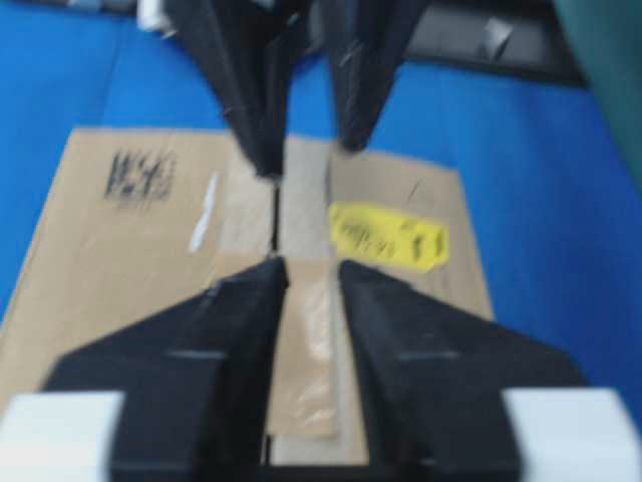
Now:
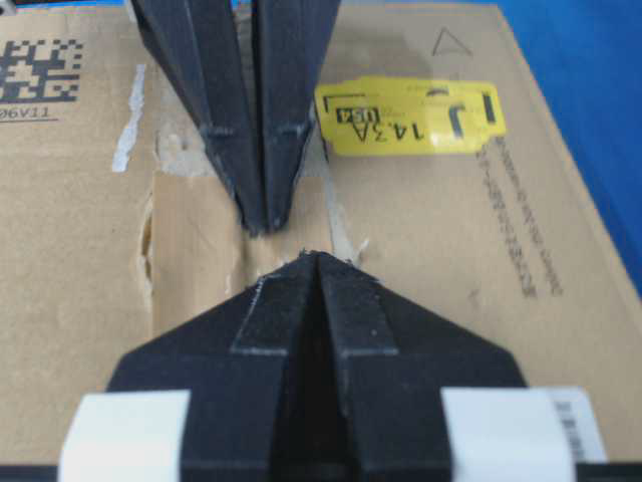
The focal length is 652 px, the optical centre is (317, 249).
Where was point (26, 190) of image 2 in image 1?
[132, 252]
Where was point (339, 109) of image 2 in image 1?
[344, 224]
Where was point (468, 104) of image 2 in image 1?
[426, 239]
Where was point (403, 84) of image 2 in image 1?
[386, 217]
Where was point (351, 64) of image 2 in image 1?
[352, 199]
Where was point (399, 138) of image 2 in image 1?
[378, 253]
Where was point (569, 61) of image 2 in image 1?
[515, 213]
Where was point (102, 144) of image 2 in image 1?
[184, 229]
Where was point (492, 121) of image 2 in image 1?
[440, 253]
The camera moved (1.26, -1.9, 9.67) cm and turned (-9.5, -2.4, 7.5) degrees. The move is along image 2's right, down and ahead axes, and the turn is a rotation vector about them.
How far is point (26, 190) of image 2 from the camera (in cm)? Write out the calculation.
In image 1: (132, 252)
Lens distortion: small
With the camera's turn undone = (132, 252) rotated by (9.5, 2.4, -7.5) degrees = (154, 166)
Shift in x = 154 - 26 = 128 px
Pixels from centre = 154 - 317 = -163 px
Depth = (focal length · move right - pixels from centre · move ahead) / shift = (652 · 1.26 - (-163) · 9.67) / 128 = (821.52 - (-1576.21)) / 128 = 2397.73 / 128 = 18.7 cm
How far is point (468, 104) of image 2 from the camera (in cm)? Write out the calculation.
In image 1: (426, 239)
Lens distortion: small
With the camera's turn undone = (426, 239) rotated by (9.5, 2.4, -7.5) degrees = (447, 113)
Shift in x = 447 - 468 = -21 px
Pixels from centre = 447 - 317 = 130 px
Depth = (focal length · move right - pixels from centre · move ahead) / shift = (652 · 1.26 - 130 · 9.67) / (-21) = (821.52 - 1257.1) / (-21) = -435.58 / (-21) = 20.7 cm
